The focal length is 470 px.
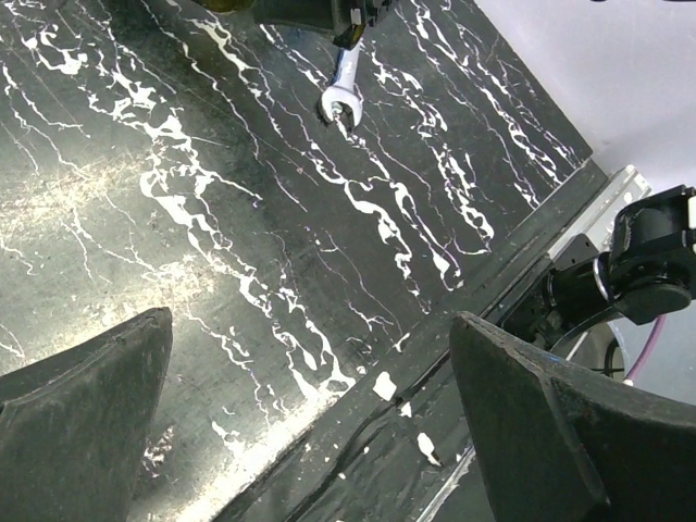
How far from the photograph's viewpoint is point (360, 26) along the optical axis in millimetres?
314

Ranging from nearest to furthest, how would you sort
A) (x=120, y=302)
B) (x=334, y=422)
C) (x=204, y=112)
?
1. (x=120, y=302)
2. (x=334, y=422)
3. (x=204, y=112)

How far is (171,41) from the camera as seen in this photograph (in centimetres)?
38.5

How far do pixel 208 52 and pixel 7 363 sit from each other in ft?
0.95

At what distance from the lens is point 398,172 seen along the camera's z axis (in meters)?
0.46

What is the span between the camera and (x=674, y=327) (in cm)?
57.5

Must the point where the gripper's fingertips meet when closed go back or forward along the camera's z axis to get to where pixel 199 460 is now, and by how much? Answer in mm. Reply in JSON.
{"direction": "forward", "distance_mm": 132}

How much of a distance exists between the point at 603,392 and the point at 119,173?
0.33 m

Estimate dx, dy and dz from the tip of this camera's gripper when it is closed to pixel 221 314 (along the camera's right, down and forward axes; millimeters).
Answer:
(-76, 18, 172)

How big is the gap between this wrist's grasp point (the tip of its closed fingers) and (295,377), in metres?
0.19

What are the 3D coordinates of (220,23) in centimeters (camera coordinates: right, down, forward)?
(-11.6, -21.5, 41.8)

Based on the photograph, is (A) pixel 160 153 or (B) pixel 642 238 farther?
(B) pixel 642 238

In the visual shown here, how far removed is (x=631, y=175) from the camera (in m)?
0.66

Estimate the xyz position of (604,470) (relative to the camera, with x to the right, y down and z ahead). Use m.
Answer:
(0.039, 0.032, 0.074)

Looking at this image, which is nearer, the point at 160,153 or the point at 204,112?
the point at 160,153

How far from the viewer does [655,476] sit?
0.06 m

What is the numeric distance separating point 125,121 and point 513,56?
20.40 inches

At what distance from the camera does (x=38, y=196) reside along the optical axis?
0.29 m

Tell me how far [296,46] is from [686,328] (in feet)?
1.83

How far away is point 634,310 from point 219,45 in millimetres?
421

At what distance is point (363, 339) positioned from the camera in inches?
14.54

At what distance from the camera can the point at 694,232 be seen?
0.36 meters

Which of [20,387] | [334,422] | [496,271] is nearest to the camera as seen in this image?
[20,387]

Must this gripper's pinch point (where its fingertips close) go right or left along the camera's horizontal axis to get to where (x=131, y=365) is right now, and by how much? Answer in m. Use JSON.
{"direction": "left", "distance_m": 0.042}

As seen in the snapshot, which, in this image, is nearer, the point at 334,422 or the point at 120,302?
the point at 120,302

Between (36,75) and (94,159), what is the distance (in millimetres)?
75

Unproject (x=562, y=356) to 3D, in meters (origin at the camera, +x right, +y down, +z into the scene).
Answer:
(0.207, 0.092, 0.467)
